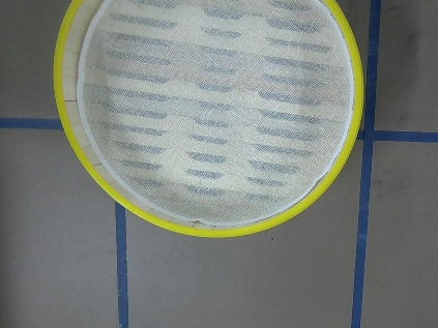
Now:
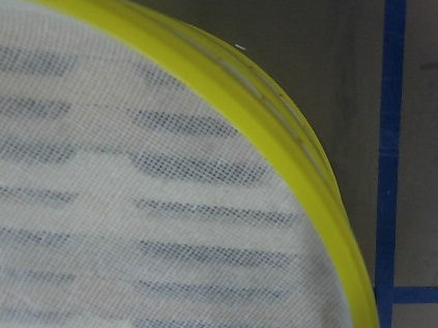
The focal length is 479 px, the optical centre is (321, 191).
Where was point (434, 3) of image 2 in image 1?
out of view
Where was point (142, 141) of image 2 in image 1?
[272, 9]
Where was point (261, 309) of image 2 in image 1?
[314, 87]
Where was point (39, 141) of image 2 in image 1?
[232, 8]
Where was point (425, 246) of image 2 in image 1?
[391, 107]
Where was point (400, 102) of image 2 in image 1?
[379, 26]
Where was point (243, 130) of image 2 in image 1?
out of view
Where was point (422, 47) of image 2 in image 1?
out of view
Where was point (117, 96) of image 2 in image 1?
out of view
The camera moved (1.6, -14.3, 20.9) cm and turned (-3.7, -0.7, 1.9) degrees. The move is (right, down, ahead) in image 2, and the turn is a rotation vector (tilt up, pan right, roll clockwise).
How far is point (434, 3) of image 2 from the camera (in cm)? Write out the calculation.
Match in image 1: out of view, so can't triangulate
Depth ~ 22.1 cm
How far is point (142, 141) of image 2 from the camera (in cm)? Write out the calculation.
Match in image 1: (272, 9)
Lens distortion: small
Without the rotation = (272, 9) rotated by (3.7, 0.7, -1.9) degrees = (270, -25)
Shift in y = -25 - 141 = -166 px
Pixels from centre = -25 - 191 = -216 px
Depth = (focal length * move down - pixels from centre * move ahead) / shift = (479 * (-14.3) - (-216) * 20.9) / (-166) = (-6849.7 - (-4514.4)) / (-166) = -2335.3 / (-166) = 14.1 cm
